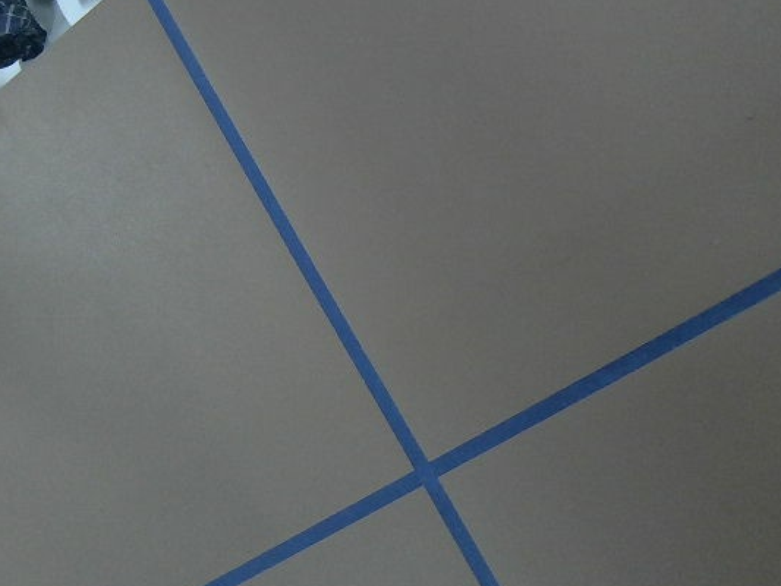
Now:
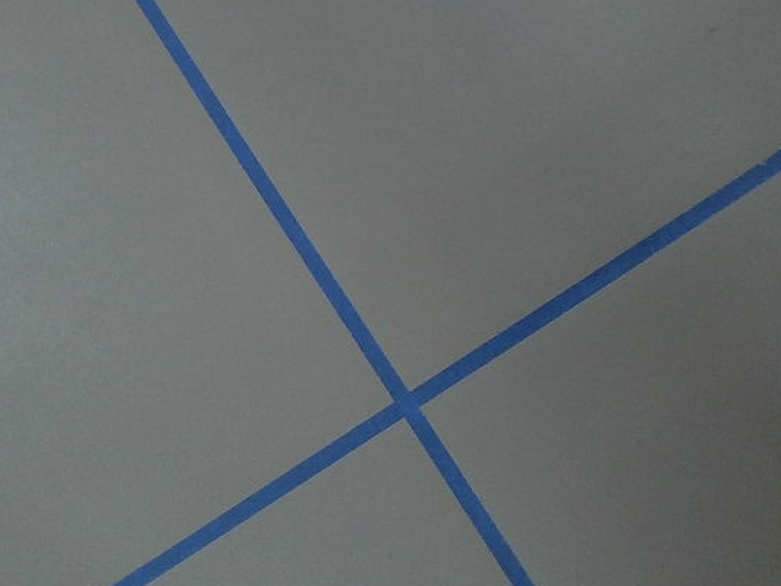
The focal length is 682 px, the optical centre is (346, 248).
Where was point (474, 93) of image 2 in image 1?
[499, 179]
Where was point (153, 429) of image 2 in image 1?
[206, 473]
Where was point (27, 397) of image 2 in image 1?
[106, 434]
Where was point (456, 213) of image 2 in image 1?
[478, 295]
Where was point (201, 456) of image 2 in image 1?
[245, 500]
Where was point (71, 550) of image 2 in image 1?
[139, 568]
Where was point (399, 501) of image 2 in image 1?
[416, 561]
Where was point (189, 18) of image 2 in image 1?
[241, 102]
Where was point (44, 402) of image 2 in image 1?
[119, 439]
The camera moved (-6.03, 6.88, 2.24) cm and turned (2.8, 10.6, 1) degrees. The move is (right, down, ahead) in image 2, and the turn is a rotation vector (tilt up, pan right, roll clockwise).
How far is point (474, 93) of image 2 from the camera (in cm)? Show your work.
Same point in image 1: (499, 179)
Lens distortion: small
Without the rotation = (499, 179) rotated by (-2.8, -10.6, -1) degrees = (369, 212)
Disparity in y = 212 − 93 = 119 px
Pixels from centre = 212 − 248 = -36 px
Depth = (focal length × move down − pixels from centre × move ahead) / disparity = (682 × 6.88 − (-36) × 2.24) / 119 = (4692.16 − (-80.64)) / 119 = 4772.8 / 119 = 40.1 cm
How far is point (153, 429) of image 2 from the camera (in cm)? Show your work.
Same point in image 1: (206, 473)
Lens distortion: small
Without the rotation = (206, 473) rotated by (-2.8, -10.6, -1) degrees = (68, 529)
Disparity in y = 529 − 429 = 100 px
Pixels from centre = 529 − 248 = 281 px
Depth = (focal length × move down − pixels from centre × move ahead) / disparity = (682 × 6.88 − 281 × 2.24) / 100 = (4692.16 − 629.44) / 100 = 4062.72 / 100 = 40.6 cm
